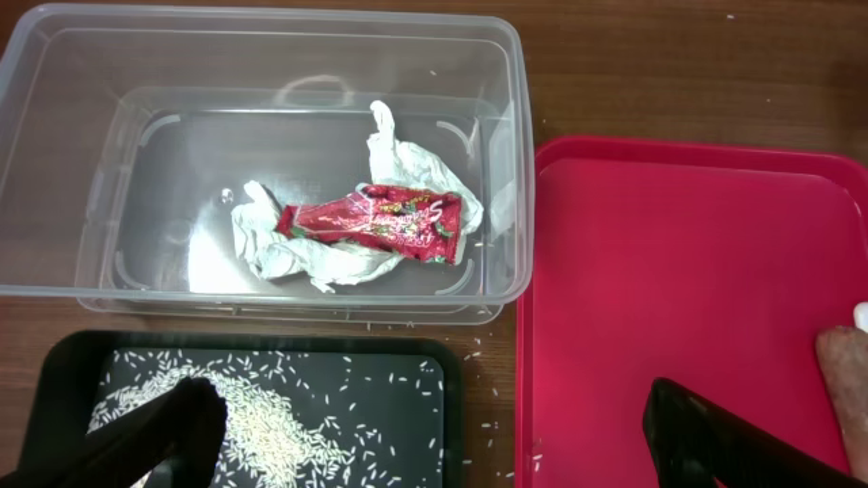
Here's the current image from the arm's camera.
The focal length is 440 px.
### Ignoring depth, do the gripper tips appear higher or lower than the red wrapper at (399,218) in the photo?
lower

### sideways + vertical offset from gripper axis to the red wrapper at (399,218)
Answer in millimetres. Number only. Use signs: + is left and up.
(+25, -50)

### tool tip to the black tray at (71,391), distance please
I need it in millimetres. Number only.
324

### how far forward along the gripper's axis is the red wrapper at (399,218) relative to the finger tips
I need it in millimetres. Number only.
226

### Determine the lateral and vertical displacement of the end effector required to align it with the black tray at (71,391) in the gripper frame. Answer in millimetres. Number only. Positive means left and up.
(+247, -146)

